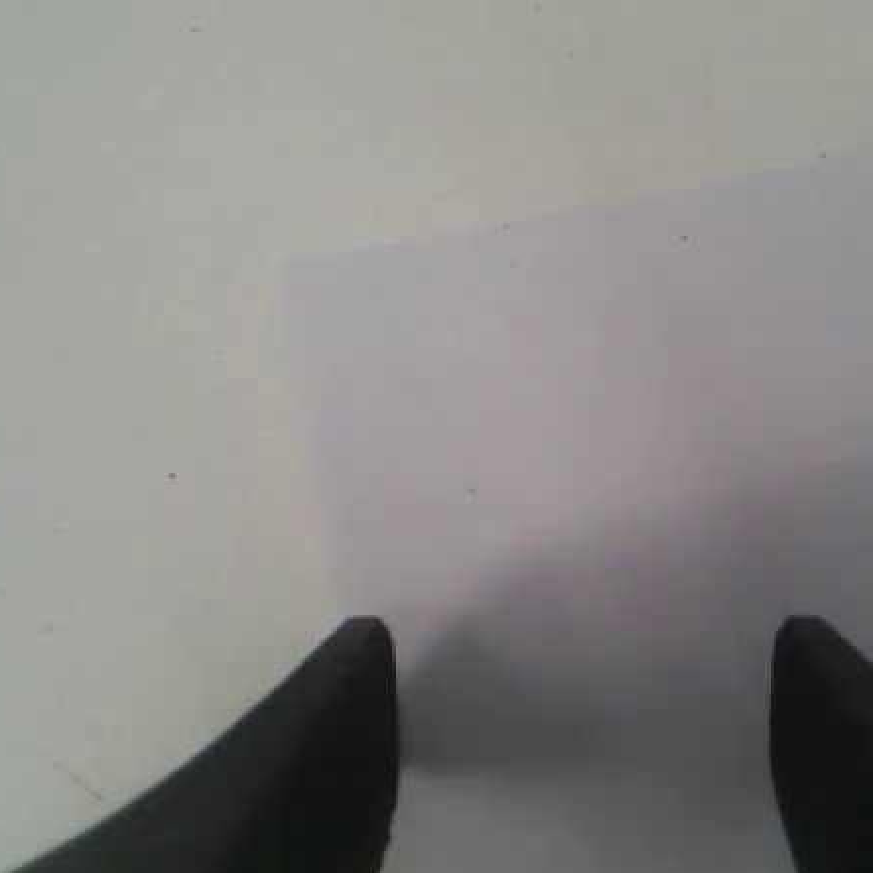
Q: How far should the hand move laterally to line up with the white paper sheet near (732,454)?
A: About 2.1cm right, I think.
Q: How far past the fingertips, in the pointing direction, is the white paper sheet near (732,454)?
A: Roughly 2.7cm.
